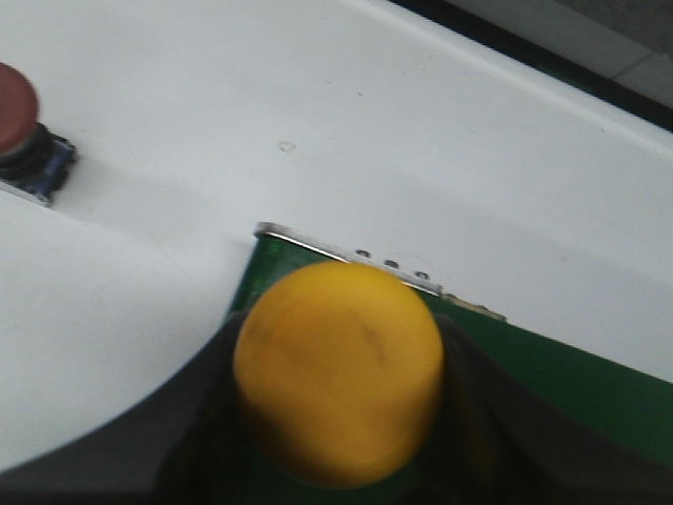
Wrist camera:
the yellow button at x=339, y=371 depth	9.5 centimetres
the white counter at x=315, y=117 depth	30.1 centimetres
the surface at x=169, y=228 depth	26.7 centimetres
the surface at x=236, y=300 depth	20.4 centimetres
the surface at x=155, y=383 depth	25.0 centimetres
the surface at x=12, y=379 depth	23.6 centimetres
